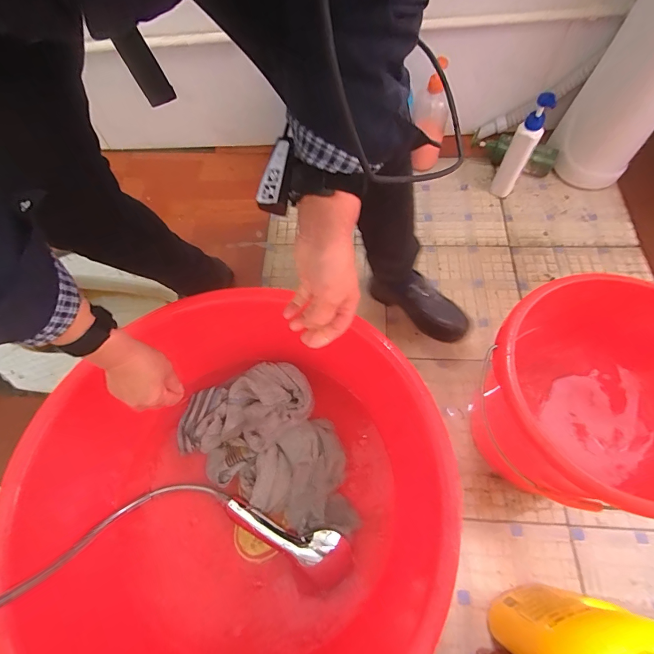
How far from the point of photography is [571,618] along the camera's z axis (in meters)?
0.418

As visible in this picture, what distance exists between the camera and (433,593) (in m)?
0.441

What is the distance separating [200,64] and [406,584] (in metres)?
1.122

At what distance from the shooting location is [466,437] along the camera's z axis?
2.267 feet

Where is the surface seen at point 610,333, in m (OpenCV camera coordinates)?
(0.474, 0.011, 0.616)

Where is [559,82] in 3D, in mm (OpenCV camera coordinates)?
(538, -566, 861)

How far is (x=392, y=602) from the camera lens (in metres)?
0.524

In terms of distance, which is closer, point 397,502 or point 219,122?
point 397,502

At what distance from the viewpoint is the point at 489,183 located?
949 mm

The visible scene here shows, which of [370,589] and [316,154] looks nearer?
[316,154]

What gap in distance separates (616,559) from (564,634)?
27.6 cm

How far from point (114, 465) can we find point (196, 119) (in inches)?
32.69

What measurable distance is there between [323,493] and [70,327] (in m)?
0.452

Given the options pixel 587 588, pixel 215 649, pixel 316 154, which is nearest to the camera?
pixel 316 154

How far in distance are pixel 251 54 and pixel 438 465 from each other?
555mm

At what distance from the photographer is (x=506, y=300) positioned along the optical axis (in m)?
0.817

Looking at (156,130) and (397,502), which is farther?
(156,130)

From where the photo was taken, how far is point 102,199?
1.734 ft

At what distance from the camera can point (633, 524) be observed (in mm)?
613

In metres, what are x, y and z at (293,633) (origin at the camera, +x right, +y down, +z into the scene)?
(-0.050, 0.458, 0.542)

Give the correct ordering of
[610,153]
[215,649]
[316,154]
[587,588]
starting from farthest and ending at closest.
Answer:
[610,153] > [587,588] > [215,649] > [316,154]

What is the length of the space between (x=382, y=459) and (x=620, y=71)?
3.097ft

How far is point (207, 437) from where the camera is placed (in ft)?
2.226
